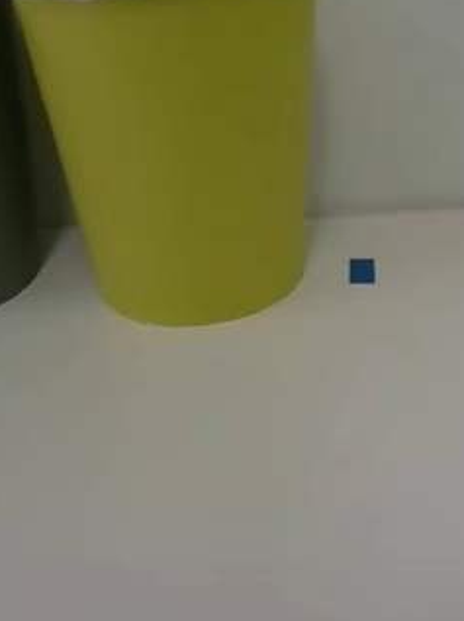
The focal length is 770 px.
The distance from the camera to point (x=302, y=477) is 40.2 centimeters.
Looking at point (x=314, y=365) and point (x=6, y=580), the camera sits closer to point (x=6, y=580).
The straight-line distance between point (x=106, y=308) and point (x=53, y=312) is 3.9 centimeters.
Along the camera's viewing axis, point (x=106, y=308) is 56.5 centimeters out.
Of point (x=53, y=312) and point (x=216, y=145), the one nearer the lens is point (x=216, y=145).
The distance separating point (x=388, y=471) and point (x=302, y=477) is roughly 4.4 centimeters.
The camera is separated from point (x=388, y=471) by 39.9 centimeters.
